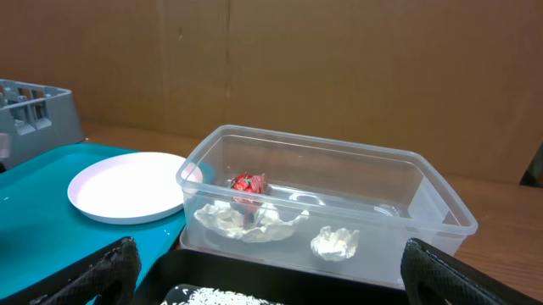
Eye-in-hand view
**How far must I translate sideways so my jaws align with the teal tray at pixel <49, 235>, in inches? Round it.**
left by 10 in

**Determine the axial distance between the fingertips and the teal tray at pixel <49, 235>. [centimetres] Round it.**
18 cm

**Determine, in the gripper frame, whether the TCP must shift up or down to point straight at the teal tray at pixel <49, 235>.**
down

